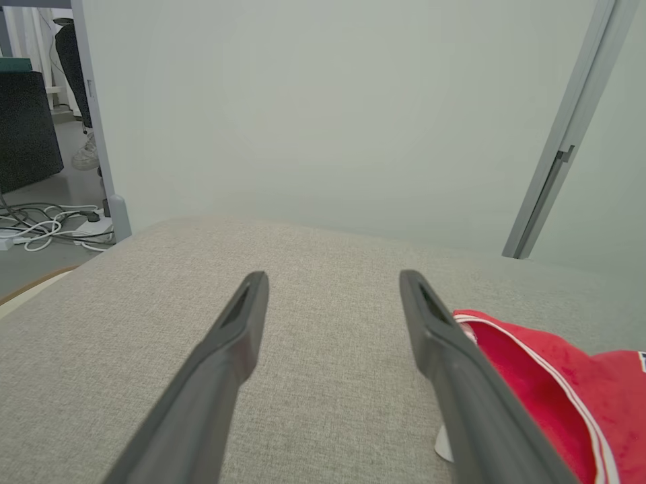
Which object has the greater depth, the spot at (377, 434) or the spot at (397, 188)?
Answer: the spot at (397, 188)
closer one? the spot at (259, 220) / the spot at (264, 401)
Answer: the spot at (264, 401)
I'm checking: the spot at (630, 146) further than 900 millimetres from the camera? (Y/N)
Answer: N
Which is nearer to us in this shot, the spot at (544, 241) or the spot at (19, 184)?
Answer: the spot at (544, 241)
